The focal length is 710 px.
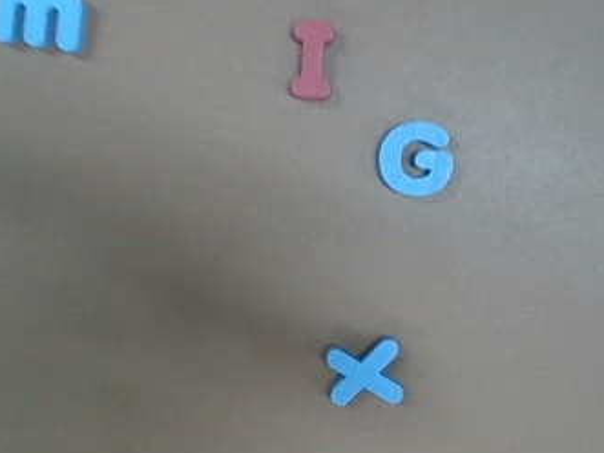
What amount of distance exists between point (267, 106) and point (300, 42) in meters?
0.030

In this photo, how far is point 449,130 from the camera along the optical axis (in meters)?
0.300

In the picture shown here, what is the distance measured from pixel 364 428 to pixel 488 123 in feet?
0.474

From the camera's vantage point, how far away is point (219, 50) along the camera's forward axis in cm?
30.4

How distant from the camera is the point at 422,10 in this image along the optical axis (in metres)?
0.297

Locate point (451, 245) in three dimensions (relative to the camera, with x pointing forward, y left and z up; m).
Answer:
(0.304, -0.065, -0.008)

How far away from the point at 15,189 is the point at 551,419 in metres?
0.257

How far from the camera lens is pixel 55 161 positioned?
12.30 inches

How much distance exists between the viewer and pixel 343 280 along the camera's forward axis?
0.308 metres

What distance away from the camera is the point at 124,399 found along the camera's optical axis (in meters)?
0.319

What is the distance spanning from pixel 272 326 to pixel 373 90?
111 millimetres

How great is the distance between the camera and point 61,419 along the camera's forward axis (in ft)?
1.056

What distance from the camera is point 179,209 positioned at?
1.019 feet

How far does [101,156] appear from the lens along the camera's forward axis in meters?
0.311

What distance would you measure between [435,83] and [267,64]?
0.072 meters

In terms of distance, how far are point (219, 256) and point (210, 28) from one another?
9.7 centimetres

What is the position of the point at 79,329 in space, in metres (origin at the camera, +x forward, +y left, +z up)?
(0.318, 0.098, -0.046)

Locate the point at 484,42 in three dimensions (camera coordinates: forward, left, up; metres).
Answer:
(0.296, -0.078, 0.078)
